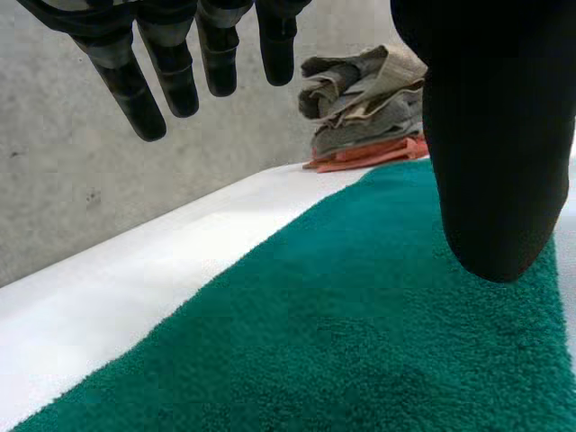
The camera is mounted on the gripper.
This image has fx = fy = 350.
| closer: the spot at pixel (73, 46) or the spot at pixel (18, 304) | The spot at pixel (18, 304). |
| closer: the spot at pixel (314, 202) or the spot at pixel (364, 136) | The spot at pixel (314, 202). |
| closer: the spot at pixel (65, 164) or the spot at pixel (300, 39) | The spot at pixel (65, 164). |
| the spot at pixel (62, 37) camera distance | 51 cm. |
